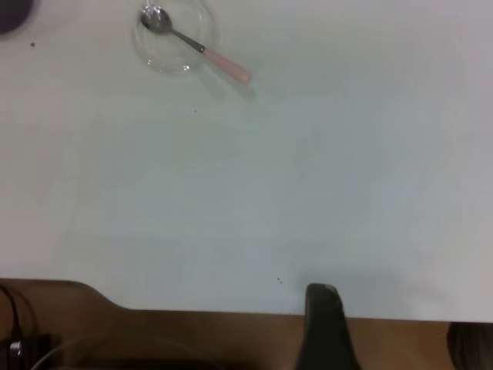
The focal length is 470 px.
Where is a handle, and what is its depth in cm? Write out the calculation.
Position in the image: (223, 63)
Edge pixels: (203, 51), (249, 80)
Span in pixels = √((249 − 203)² + (80 − 51)²) = 54 px
Physical span ≈ 5.6 cm
Depth = focal length × physical span / span in pixels = 470 × 5.6 / 54 = 48.7 cm
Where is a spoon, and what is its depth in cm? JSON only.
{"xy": [155, 18], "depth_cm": 48.1}
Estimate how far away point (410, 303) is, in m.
0.434
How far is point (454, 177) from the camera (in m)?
0.448
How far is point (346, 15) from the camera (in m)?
0.474
